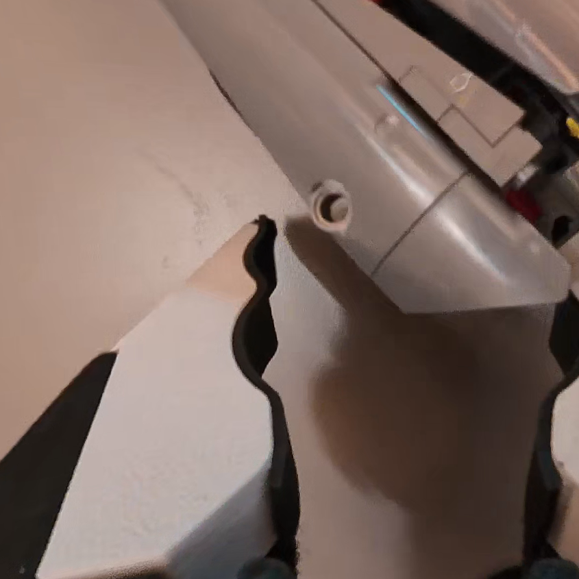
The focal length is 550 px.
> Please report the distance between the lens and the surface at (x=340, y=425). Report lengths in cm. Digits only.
16.8
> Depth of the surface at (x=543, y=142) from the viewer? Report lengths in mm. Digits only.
77
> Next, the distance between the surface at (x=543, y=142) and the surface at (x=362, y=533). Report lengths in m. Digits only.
0.136
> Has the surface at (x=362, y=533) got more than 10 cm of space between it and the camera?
Yes
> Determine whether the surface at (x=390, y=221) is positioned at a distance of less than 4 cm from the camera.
No
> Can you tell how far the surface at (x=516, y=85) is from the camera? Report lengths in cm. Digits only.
7.7
